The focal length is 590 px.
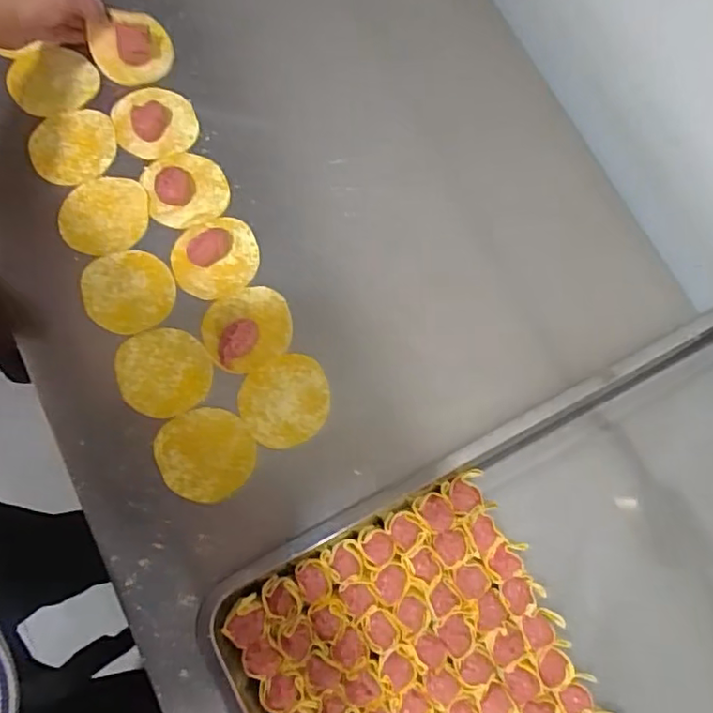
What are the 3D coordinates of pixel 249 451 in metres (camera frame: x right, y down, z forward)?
(-0.096, 0.086, 0.535)

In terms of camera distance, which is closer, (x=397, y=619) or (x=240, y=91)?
(x=397, y=619)

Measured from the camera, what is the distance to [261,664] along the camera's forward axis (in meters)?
0.462

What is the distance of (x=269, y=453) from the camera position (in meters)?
0.538

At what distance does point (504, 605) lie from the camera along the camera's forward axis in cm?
48.8

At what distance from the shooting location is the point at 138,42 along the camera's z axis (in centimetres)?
63.6

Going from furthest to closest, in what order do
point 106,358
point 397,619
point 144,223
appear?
1. point 106,358
2. point 144,223
3. point 397,619

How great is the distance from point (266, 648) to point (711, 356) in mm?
493

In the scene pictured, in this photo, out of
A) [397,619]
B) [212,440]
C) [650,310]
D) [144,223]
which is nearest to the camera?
[397,619]

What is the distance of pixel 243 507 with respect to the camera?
0.524 meters

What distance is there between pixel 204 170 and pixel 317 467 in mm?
325

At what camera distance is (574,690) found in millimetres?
474

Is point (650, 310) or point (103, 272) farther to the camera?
point (650, 310)

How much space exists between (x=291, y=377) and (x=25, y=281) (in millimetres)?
400

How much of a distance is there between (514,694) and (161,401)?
1.284 ft

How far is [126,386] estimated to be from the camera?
0.550m

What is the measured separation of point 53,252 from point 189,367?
29.6 cm

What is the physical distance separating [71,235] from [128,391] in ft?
0.565

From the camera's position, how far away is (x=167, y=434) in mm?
541

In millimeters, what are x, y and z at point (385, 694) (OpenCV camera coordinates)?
(23, 267, 465)

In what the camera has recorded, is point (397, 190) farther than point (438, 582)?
Yes

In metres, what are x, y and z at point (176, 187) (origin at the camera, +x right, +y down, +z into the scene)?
(-0.176, -0.166, 0.589)

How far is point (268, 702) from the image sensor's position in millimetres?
458
